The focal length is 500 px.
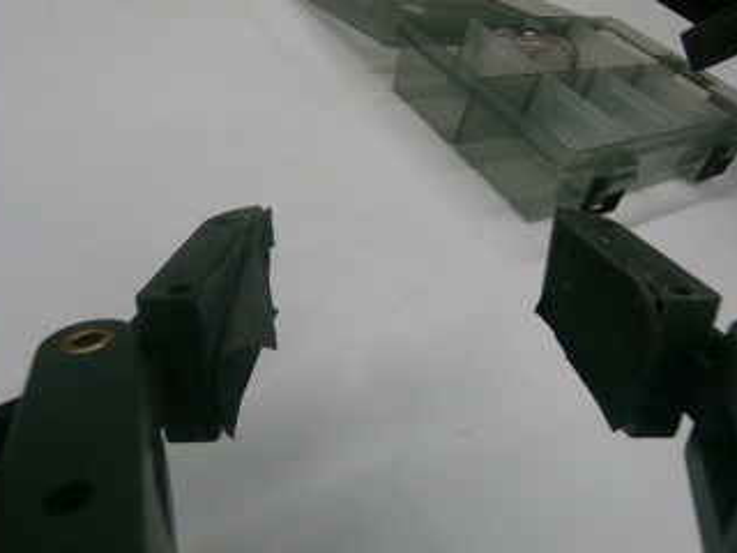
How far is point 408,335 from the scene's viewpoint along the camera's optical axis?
179 mm

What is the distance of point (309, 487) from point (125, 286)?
89 millimetres

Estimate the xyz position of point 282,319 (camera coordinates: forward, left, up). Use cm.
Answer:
(17.2, 2.9, -1.5)

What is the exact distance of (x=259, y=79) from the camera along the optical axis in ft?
0.904

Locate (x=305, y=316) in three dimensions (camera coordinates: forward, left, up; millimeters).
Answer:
(175, 22, -14)

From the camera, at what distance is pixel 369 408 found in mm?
156

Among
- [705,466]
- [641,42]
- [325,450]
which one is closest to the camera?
[705,466]

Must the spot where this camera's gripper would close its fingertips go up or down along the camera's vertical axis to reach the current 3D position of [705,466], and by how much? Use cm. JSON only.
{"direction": "down", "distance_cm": 3.2}

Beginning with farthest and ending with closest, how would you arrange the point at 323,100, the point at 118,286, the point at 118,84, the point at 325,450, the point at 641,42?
the point at 641,42 → the point at 323,100 → the point at 118,84 → the point at 118,286 → the point at 325,450

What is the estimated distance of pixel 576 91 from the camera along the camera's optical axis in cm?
28.4

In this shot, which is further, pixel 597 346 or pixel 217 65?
pixel 217 65

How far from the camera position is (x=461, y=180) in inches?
9.88

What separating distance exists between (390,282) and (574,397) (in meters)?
0.079

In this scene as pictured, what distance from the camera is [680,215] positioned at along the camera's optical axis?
0.277m

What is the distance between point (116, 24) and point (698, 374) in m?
0.322

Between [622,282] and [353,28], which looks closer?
[622,282]

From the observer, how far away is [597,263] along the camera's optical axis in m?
0.090

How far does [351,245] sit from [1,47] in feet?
0.654

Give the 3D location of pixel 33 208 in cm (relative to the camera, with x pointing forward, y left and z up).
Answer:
(18.1, 12.0, 2.4)

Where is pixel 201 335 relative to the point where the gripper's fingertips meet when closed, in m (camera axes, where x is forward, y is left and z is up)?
(-0.033, 0.033, -0.013)

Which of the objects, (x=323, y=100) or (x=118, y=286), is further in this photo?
(x=323, y=100)

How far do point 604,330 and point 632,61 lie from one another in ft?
0.964

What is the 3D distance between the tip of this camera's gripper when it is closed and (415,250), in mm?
103

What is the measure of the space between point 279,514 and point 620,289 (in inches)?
3.97

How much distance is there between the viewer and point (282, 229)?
20.1cm

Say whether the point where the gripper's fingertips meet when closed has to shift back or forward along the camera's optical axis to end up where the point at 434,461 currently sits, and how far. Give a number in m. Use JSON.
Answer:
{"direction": "forward", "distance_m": 0.042}

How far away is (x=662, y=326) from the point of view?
0.246 feet
